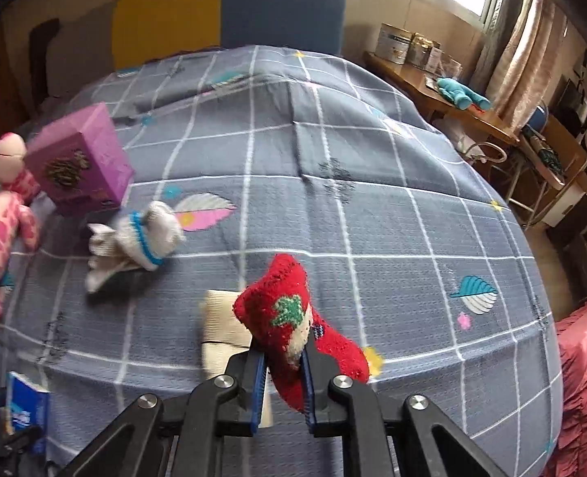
> What's the camera's distance to the spot at pixel 130,153?
A) 31 cm
B) 50 cm
C) 19 cm
D) 80 cm
A
> please estimate depth for the spot at pixel 392,164
A) 32 cm
B) 16 cm
C) 66 cm
A
> Work out how far the spot at pixel 296,476 is from the camera's viewpoint.
A) 6 cm
B) 12 cm
B
> How long would a straight line from the spot at pixel 245,371 to the spot at pixel 193,131 be?
A) 4 cm
B) 17 cm
C) 36 cm
D) 8 cm
C
> Find the real distance, not the image one, between the spot at pixel 130,153 and the spot at pixel 392,164.
A) 38 cm
B) 107 cm
C) 64 cm
A
> Does the gap between the lens and the spot at pixel 412,255 exceed 60 cm?
A) Yes
B) No
B
